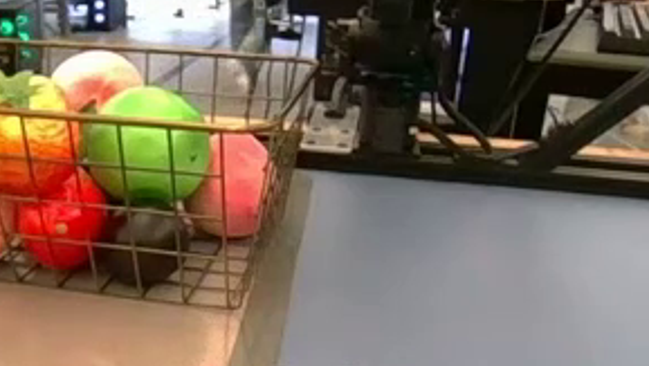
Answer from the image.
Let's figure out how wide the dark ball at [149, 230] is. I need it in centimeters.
5.5 centimeters, roughly.
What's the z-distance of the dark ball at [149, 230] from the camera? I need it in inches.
About 19.1 inches.
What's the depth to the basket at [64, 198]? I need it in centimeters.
The depth is 46.5 centimeters.
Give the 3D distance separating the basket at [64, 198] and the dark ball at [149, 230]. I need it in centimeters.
I get 5.9 centimeters.
